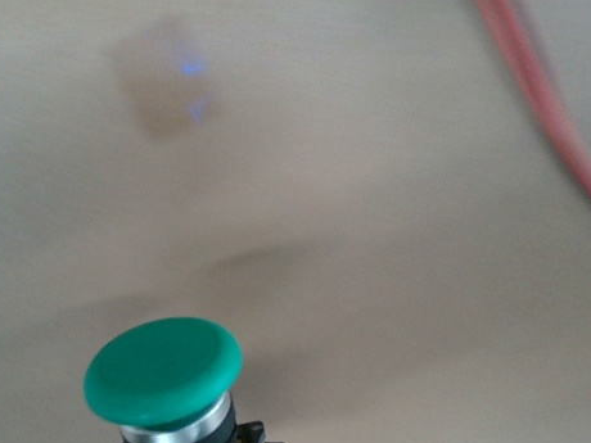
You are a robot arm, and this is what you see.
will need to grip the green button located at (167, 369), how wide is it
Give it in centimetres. 3.9 cm.
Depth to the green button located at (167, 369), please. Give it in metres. 0.120 m.
